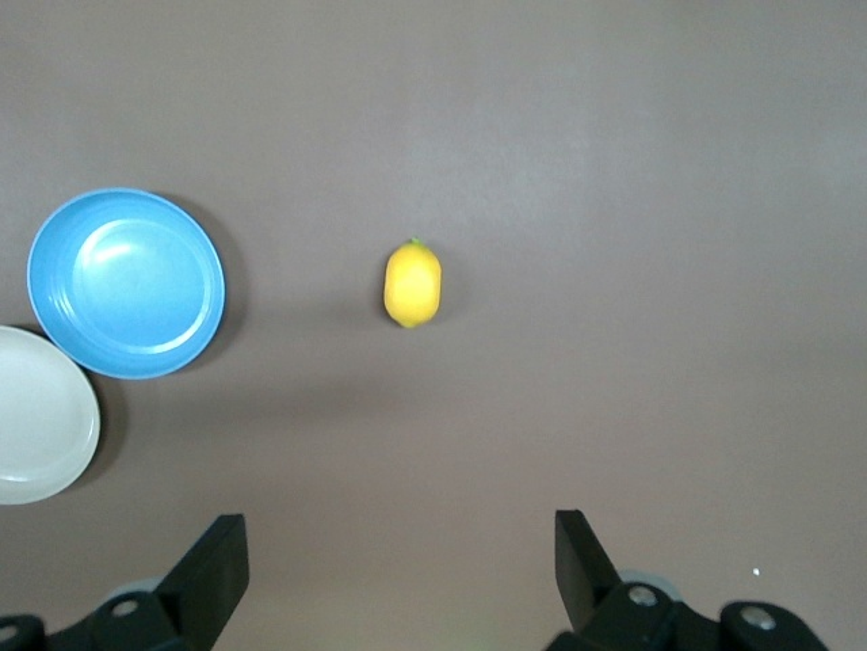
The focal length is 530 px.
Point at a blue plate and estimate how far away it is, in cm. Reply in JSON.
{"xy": [125, 274], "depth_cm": 55.4}
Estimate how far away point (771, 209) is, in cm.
59.1
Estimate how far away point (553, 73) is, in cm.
55.2
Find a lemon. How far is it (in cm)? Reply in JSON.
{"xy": [413, 271], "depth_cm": 52.0}
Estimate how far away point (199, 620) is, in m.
0.119
